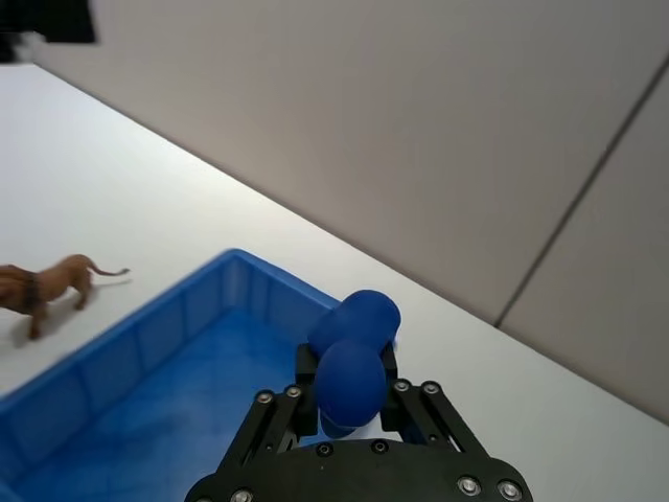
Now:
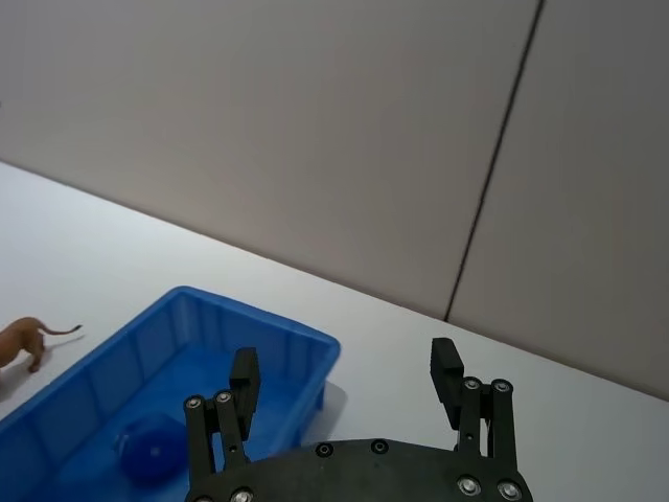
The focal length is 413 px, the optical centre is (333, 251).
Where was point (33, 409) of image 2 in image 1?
[82, 358]
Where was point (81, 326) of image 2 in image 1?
[128, 270]
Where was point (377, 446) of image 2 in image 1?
on the gripper
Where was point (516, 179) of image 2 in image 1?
[619, 195]
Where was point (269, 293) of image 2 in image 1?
[318, 266]
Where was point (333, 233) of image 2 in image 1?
[395, 215]
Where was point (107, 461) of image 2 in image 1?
[144, 416]
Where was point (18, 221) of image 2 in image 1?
[79, 149]
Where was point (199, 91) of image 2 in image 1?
[278, 40]
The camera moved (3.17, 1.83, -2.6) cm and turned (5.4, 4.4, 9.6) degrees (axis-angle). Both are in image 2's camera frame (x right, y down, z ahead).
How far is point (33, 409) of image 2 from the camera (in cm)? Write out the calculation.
Same point in image 1: (82, 358)
Lens distortion: small
With the camera's turn undone = (82, 358) rotated by (-5.4, -4.4, -9.6) degrees = (54, 455)
Shift in y = 455 - 409 = 46 px
Pixels from centre = 455 - 251 = 204 px
Depth = (focal length * move down - pixels from centre * move ahead) / shift = (413 * 1.83 - 204 * (-2.6)) / 46 = (755.79 - (-530.4)) / 46 = 1286.19 / 46 = 28.0 cm
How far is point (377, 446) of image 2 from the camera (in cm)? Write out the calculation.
Same point in image 1: it moves with the camera, so can't triangulate
Depth by eye ~ 11.5 cm
